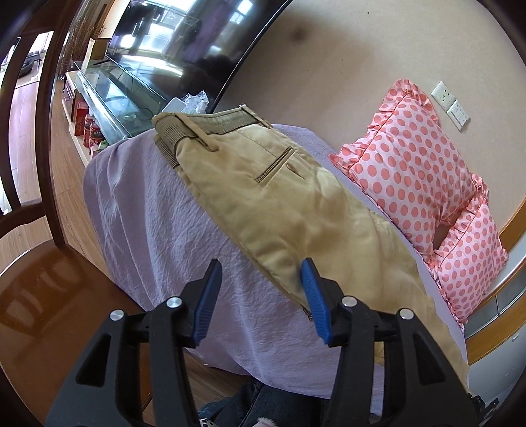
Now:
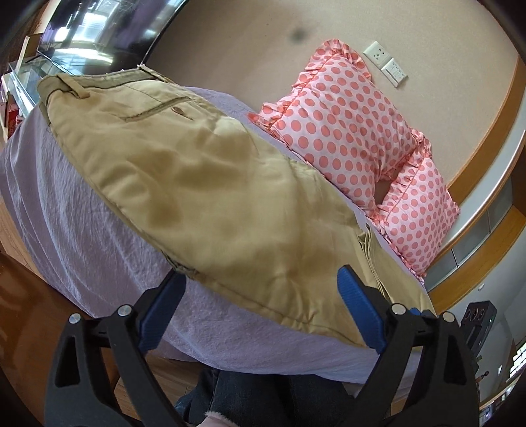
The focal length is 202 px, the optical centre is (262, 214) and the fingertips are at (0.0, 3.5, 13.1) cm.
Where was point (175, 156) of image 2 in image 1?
[305, 225]
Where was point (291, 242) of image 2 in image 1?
[376, 297]
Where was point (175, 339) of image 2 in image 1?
[242, 355]
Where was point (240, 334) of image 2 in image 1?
[315, 359]
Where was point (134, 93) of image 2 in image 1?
[249, 143]
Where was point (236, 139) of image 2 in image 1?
[336, 198]
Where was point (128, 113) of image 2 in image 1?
[255, 171]
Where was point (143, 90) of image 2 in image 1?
[257, 141]
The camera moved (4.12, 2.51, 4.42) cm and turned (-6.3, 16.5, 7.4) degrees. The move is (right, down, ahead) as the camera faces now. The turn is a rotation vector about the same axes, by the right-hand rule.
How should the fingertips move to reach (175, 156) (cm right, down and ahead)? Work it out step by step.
Match in image 1: (305, 225)
Lens distortion: too large to triangulate
Depth by eye ≈ 11.2 cm
Right of the camera ≈ -5.3 cm
Down from the camera ≈ -3.6 cm
Offset = (right, down, depth) - fingertips = (-5.3, -3.6, 11.2) - (0.0, 3.5, 13.1) = (-5.3, -7.1, -1.9) cm
Would closing now pinch that exact spot? no
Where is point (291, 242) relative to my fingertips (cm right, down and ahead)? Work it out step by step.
Match in image 1: (376, 297)
Lens distortion: too large to triangulate
Depth by eye ≈ 12.9 cm
Right of the camera = (x - centre x) · depth / focal length = (291 - 262) · 12.9 / 202 = 1.9 cm
Down from the camera = (y - centre y) · depth / focal length = (242 - 214) · 12.9 / 202 = 1.8 cm
Offset = (right, down, depth) - fingertips = (1.9, 1.8, 12.9) - (0.0, 3.5, 13.1) = (1.9, -1.7, -0.2) cm
Would closing now pinch that exact spot? maybe
